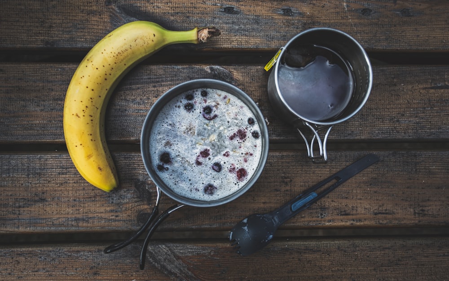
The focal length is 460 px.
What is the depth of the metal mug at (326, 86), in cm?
46.2
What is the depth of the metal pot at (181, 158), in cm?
43.9
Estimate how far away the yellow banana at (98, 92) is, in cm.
46.3
